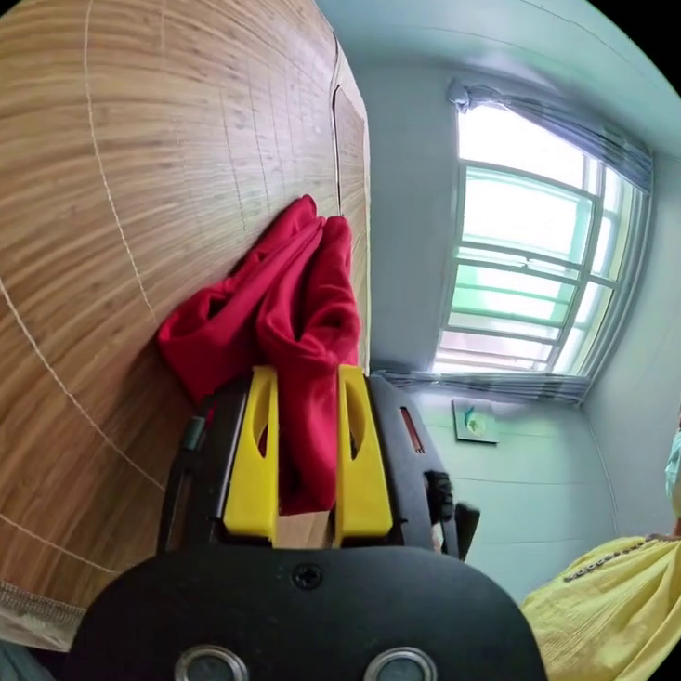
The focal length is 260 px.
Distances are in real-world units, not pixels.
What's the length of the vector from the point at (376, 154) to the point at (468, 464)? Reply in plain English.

The vector from the point at (376, 154) to the point at (468, 464) has a length of 2.62 m.

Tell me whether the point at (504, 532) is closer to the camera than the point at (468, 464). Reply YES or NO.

YES.

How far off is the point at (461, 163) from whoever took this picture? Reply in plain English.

Looking through the camera, the point at (461, 163) is about 1.65 m away.

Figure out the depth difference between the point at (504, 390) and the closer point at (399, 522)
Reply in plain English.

The point at (504, 390) sits deeper in the scene than the point at (399, 522), by 2.62 m.

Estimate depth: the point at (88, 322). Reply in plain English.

From the lens, the point at (88, 322) is about 0.08 m away.

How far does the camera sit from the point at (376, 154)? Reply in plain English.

The depth of the point at (376, 154) is 1.68 m.

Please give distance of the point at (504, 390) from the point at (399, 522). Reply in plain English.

Between the point at (504, 390) and the point at (399, 522), the distance is 3.25 m.

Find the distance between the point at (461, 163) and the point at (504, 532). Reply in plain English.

Taking depth into account, the point at (461, 163) and the point at (504, 532) are 2.84 m apart.

